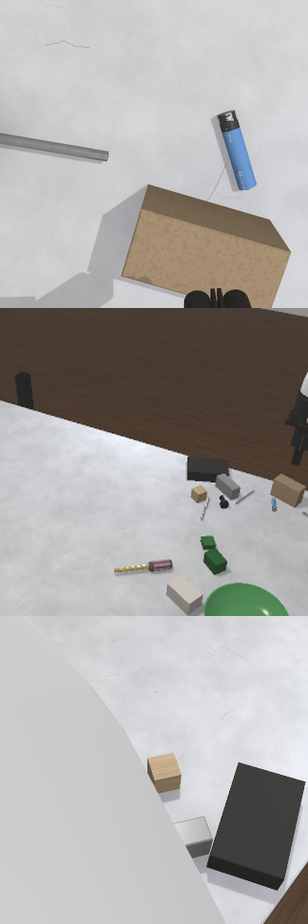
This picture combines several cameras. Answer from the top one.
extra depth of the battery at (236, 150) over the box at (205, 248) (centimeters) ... 3.5
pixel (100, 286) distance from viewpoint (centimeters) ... 27.3
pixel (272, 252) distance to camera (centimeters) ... 20.9
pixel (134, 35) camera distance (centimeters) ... 25.0
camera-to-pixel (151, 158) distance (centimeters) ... 26.0
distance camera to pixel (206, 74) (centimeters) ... 25.1
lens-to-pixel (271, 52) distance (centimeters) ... 24.7
